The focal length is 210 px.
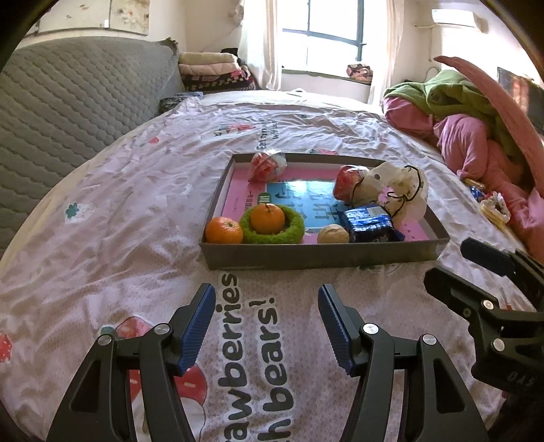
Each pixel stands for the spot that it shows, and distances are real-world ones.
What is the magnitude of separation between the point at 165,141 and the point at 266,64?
2.257 m

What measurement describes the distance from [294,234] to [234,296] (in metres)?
0.088

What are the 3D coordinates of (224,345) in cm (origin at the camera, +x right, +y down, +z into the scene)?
(-3.5, 8.9, 14.7)

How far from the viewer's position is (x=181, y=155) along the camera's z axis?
0.411 m

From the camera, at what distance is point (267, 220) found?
0.741ft

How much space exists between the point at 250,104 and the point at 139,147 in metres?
0.545

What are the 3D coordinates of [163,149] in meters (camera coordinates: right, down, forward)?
(-0.257, -0.204, 0.439)

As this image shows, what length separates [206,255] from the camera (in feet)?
0.676

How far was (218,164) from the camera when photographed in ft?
1.242

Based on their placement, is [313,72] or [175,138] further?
[313,72]

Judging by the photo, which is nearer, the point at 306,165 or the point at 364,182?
the point at 364,182

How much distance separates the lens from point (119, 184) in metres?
0.330

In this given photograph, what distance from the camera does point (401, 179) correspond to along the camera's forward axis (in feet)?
0.719

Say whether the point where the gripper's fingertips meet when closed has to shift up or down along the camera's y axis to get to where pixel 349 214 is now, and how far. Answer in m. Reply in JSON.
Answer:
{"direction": "up", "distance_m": 0.057}

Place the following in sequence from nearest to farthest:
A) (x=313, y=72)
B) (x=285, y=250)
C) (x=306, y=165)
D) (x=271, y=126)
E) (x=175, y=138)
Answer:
(x=285, y=250), (x=306, y=165), (x=175, y=138), (x=271, y=126), (x=313, y=72)

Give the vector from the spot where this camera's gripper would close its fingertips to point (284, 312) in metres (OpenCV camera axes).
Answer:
(0.014, 0.035, 0.047)

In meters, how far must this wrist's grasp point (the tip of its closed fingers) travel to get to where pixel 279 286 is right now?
0.072

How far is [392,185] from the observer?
23.1cm

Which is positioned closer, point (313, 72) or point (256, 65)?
point (256, 65)

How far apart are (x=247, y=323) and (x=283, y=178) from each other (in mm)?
250

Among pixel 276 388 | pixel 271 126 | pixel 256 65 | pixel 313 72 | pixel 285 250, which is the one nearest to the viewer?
pixel 276 388

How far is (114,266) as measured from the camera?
203 millimetres

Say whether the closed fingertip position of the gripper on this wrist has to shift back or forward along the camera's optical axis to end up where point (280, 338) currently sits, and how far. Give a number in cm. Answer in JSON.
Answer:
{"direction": "forward", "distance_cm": 2.6}

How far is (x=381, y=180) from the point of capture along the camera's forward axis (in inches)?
9.27

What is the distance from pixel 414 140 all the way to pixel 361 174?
683 mm

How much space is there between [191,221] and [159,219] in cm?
4.8

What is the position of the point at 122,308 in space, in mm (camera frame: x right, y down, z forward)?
(-137, 71, 152)
